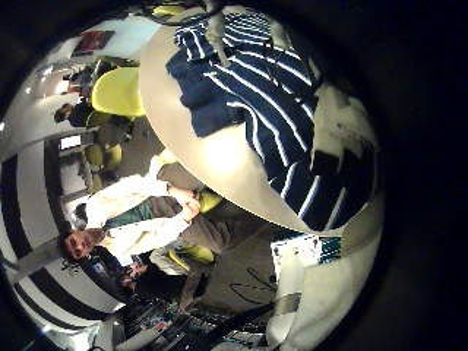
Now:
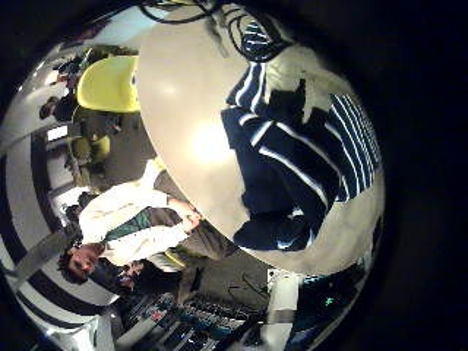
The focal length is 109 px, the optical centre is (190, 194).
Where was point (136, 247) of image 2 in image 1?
[137, 238]
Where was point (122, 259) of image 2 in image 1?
[121, 249]
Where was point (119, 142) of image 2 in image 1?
[130, 150]
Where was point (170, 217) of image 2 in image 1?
[171, 207]
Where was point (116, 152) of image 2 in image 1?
[127, 160]
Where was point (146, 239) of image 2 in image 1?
[148, 230]
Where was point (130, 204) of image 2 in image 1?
[134, 193]
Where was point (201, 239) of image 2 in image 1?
[201, 228]
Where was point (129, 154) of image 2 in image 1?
[139, 160]
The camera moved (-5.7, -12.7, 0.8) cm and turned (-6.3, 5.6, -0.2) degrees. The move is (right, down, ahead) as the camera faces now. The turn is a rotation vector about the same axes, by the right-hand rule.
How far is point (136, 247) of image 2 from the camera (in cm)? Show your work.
Match in image 1: (137, 238)
Lens distortion: too large to triangulate
Depth ≈ 59.0 cm
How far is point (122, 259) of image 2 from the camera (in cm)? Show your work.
Match in image 1: (121, 249)
Lens distortion: too large to triangulate
Depth ≈ 55.7 cm
